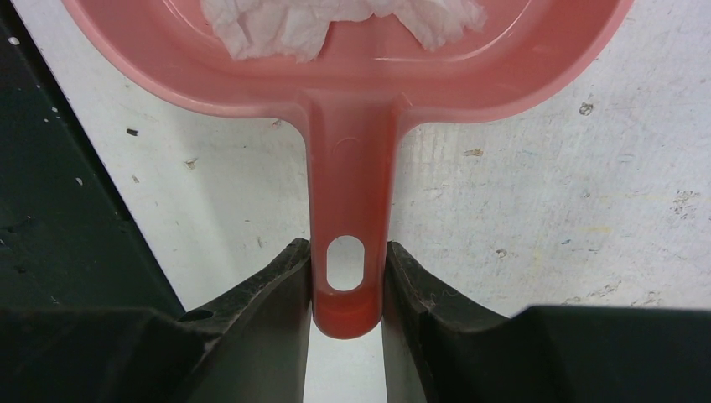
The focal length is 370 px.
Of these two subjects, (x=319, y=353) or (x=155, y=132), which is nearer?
(x=155, y=132)

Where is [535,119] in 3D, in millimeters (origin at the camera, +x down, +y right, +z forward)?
(-31, 69, 138)

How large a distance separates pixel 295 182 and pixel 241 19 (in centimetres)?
6.7

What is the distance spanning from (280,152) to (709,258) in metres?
0.220

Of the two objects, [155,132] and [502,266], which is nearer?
[155,132]

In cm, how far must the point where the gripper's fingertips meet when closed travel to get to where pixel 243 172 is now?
5.3

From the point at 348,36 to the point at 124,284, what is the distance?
7.07 inches

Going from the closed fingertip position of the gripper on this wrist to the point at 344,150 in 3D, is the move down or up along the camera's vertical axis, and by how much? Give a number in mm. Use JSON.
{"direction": "up", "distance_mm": 33}

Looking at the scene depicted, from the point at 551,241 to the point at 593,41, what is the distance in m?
0.109

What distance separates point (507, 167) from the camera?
0.496 feet

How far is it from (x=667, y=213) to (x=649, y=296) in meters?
0.065

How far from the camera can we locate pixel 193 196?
16.1 centimetres

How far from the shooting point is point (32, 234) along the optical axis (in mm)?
174

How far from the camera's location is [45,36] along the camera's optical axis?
4.73 inches

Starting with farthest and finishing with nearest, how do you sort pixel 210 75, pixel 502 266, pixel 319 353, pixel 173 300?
pixel 319 353 → pixel 173 300 → pixel 502 266 → pixel 210 75

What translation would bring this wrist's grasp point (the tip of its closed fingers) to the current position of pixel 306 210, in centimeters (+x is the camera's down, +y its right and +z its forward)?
(-1.4, -1.8, 1.7)

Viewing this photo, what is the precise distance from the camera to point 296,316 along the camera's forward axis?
111 mm

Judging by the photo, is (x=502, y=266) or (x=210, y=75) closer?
(x=210, y=75)

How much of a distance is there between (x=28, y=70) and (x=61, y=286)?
0.126 metres

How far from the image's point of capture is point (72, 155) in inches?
5.90

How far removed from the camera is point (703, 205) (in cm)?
16.3

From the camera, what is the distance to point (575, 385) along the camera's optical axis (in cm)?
3.0

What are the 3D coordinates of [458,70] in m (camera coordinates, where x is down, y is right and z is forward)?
(-0.042, 0.034, 0.117)

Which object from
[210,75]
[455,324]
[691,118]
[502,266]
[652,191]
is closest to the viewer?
[455,324]

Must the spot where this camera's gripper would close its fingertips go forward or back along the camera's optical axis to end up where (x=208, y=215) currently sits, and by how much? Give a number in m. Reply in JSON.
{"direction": "forward", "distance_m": 0.019}

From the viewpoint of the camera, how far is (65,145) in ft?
0.481

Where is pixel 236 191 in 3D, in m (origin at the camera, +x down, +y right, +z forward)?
(-0.004, -0.051, 0.159)
